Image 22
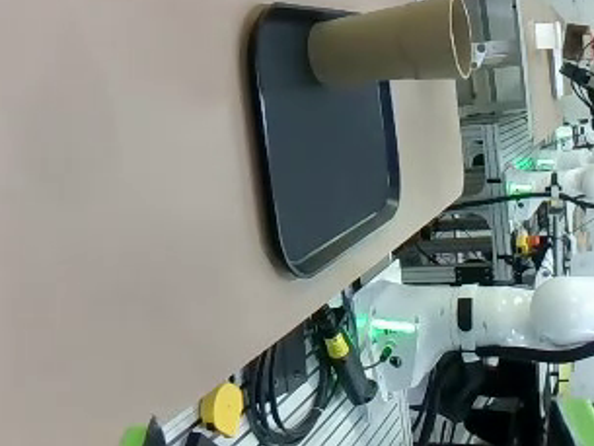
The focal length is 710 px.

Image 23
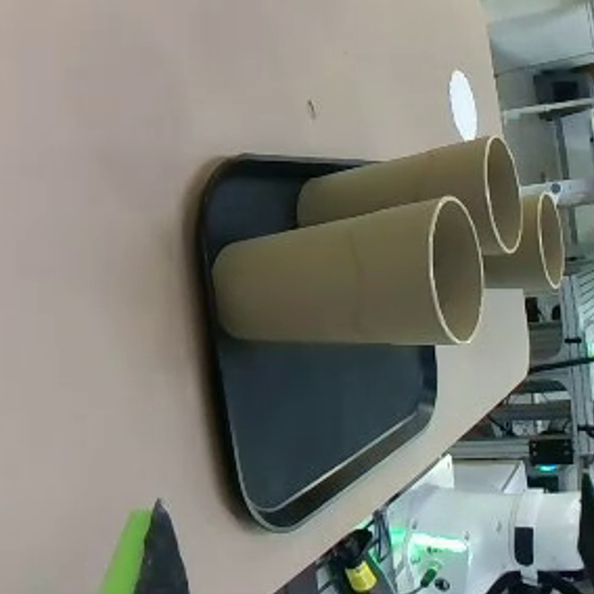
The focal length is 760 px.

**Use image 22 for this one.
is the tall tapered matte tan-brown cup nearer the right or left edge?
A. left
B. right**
B

